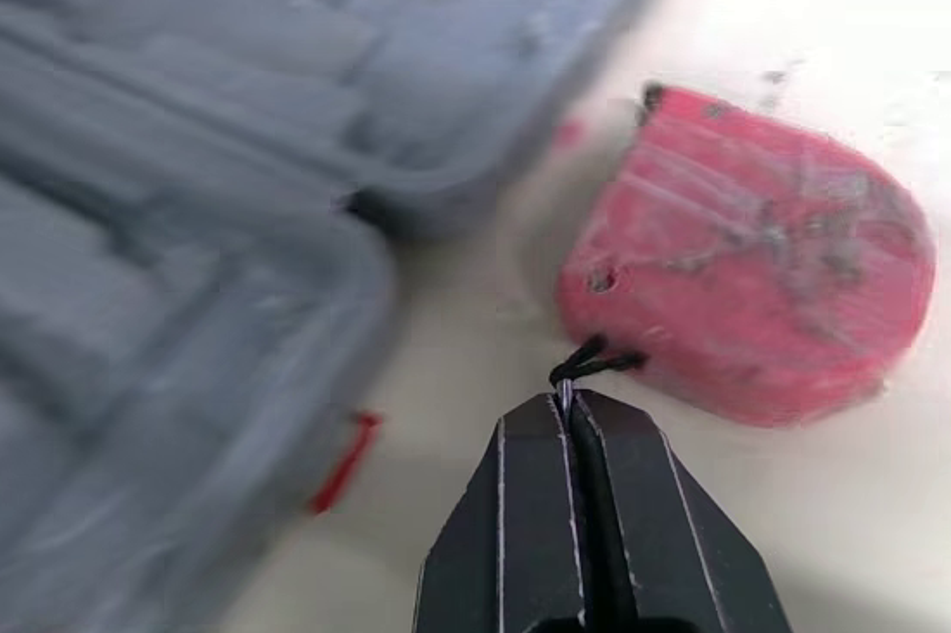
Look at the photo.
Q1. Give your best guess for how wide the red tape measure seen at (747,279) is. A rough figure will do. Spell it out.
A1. Five centimetres.

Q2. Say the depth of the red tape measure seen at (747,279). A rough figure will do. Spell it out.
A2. Ten centimetres.

